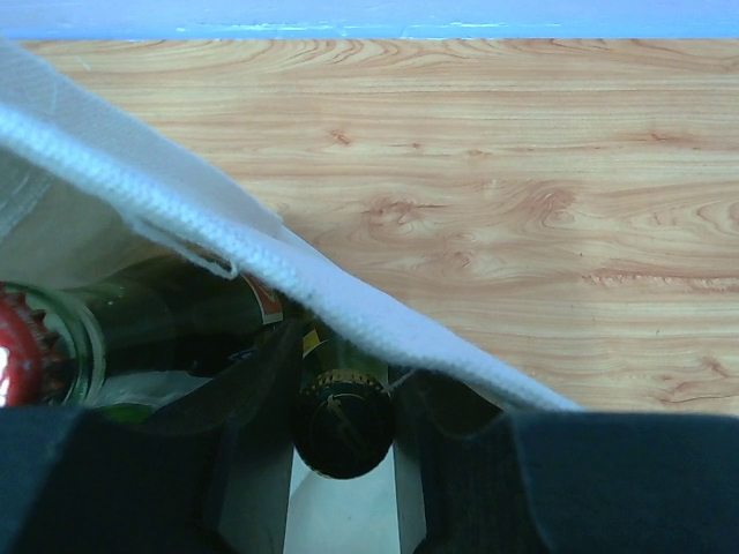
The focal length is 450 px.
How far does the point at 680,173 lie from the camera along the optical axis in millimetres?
336

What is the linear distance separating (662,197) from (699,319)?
0.092 metres

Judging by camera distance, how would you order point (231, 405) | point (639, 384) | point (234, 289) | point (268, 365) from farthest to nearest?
point (639, 384) > point (234, 289) > point (268, 365) > point (231, 405)

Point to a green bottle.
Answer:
(343, 426)

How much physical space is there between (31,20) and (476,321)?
404 mm

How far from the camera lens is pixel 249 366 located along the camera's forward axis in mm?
100

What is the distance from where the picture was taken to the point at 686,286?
1.042ft

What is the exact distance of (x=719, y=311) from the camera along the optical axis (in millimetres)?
314

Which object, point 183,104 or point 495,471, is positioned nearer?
point 495,471

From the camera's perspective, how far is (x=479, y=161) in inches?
13.25

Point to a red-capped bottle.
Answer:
(16, 358)

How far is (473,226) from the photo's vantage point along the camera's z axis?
0.325 m

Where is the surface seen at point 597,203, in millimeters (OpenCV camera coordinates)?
(171, -52, 330)

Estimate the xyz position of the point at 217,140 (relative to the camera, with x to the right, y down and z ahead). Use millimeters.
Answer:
(-112, -101, 337)

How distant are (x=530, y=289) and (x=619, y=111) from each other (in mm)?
163

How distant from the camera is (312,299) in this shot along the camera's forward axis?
140 millimetres

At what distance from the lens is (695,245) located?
1.064 feet

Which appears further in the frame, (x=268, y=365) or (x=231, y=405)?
(x=268, y=365)

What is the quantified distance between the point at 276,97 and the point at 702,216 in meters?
0.332
